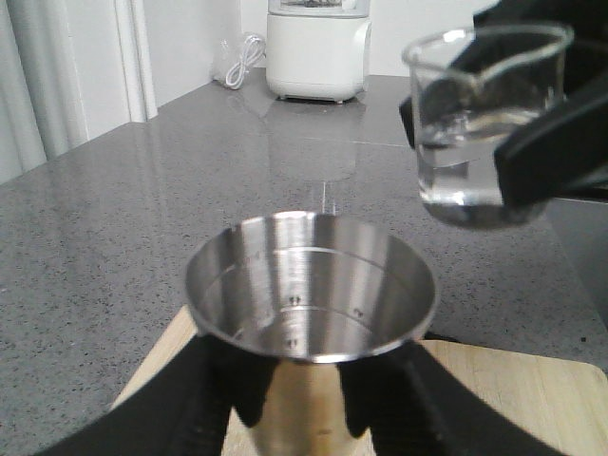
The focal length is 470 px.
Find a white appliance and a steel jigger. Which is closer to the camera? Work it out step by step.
White appliance: pixel (318, 47), depth ≈ 90.7 cm
Steel jigger: pixel (313, 286), depth ≈ 11.1 cm
Compare the depths: 11.1 < 90.7
Answer: steel jigger
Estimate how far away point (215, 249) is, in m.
0.10
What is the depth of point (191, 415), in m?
0.07
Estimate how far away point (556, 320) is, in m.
0.36
